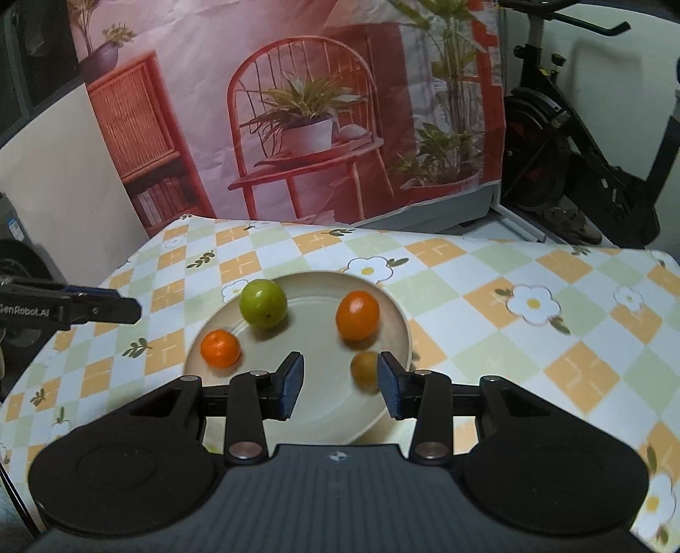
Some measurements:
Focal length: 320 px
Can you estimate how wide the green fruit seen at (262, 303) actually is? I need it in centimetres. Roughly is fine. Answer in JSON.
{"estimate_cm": 5}
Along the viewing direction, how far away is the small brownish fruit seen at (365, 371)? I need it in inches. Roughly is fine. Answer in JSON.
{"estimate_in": 9}
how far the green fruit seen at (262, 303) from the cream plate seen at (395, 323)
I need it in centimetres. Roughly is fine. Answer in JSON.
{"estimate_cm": 12}
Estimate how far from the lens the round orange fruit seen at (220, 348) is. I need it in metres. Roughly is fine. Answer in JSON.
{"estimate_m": 0.26}
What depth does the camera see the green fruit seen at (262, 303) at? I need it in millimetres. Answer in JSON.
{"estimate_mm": 283}
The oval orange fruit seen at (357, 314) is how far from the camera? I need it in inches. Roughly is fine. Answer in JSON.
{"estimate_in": 10}
